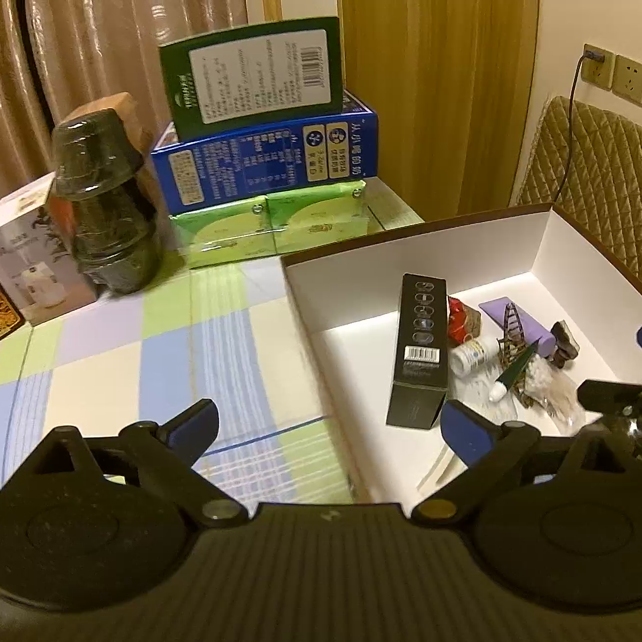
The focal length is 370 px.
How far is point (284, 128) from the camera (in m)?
0.393
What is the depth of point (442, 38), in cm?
54.2
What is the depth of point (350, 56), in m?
0.523
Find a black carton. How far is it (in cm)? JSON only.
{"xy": [421, 359], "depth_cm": 29.0}
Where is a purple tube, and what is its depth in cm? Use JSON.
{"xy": [495, 308], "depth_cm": 41.9}
